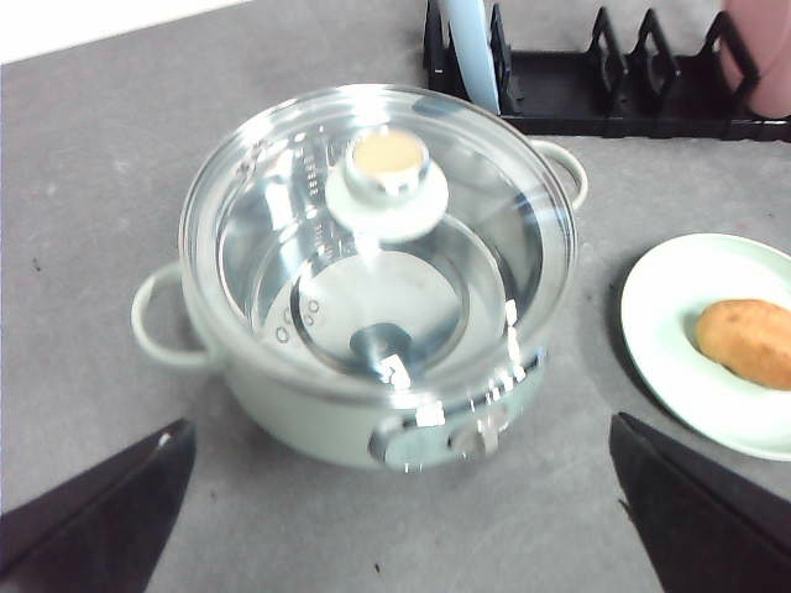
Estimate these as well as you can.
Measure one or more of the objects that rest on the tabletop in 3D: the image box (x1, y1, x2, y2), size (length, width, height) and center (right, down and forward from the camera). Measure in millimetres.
1. white electric cooking pot: [131, 85, 587, 471], [247, 237, 195], [-11, -24, 385] mm

